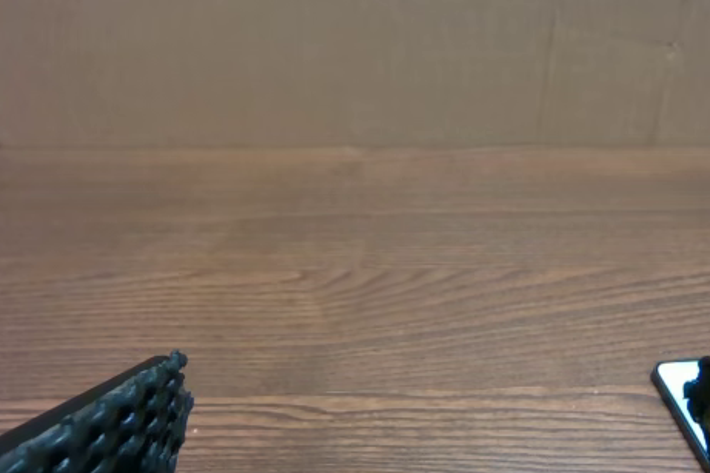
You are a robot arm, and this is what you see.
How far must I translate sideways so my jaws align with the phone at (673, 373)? Right: 0.152 meters.
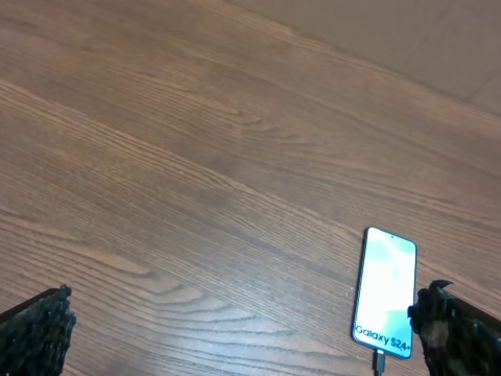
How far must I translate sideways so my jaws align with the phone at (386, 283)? Right: 0.201 meters.
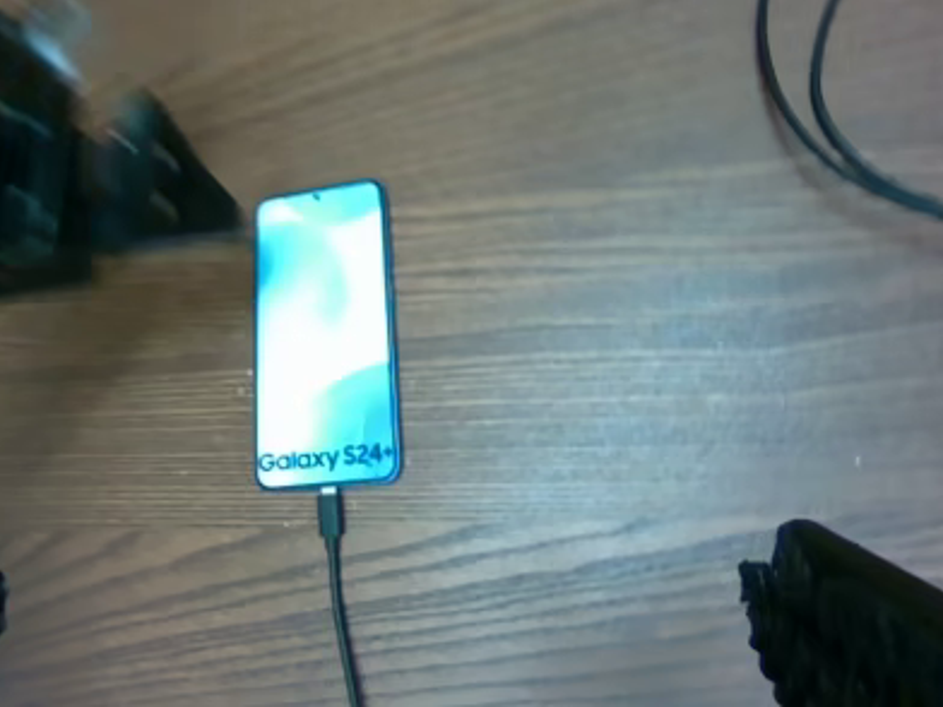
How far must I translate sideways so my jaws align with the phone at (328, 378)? Left: 0.034 meters.
